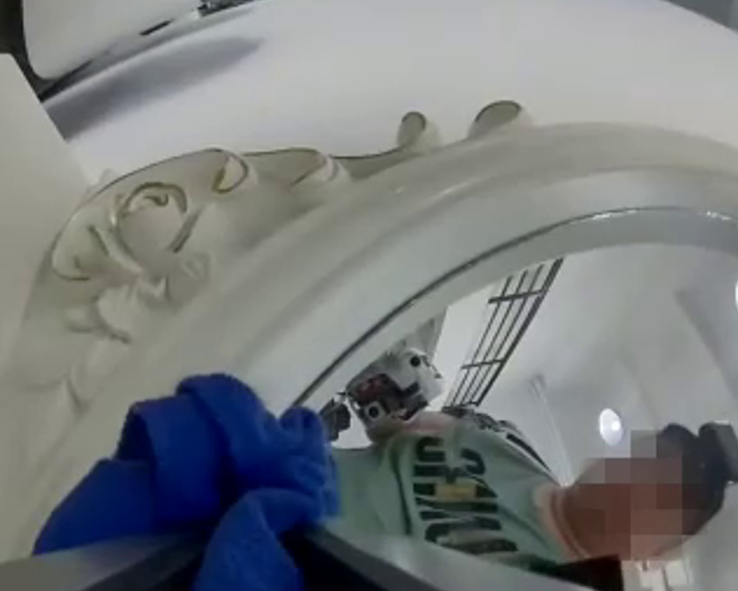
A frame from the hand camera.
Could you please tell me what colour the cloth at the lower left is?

Bright blue

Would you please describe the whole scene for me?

A cloth is held against the ornate, carved frame of a mirror, as if the frame is being wiped. The mirror reflects a person in a printed top, with their face blurred out, along with a device, a dark grid-like structure and a bright light.

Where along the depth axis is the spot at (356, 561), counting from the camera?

7.1 cm

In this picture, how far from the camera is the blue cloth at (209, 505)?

8.3 cm

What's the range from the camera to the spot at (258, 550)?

7.3 cm

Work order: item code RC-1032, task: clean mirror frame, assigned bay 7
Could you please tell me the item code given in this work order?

RC-1032

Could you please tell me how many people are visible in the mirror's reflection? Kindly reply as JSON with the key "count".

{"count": 1}

